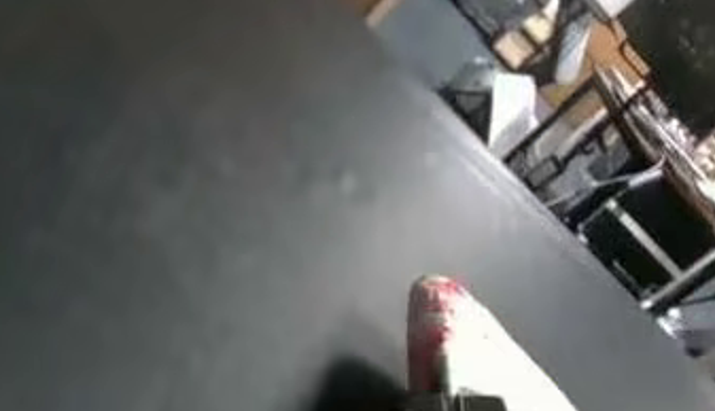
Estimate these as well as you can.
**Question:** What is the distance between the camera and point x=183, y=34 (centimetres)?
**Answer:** ~36.4 cm

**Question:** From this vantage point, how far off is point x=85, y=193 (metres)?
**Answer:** ~0.241 m

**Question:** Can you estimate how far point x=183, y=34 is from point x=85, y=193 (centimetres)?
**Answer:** ~14.8 cm

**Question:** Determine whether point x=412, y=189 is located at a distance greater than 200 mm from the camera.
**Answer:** Yes

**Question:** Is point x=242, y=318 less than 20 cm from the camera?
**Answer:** No

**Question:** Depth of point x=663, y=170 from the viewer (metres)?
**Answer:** ~2.136 m

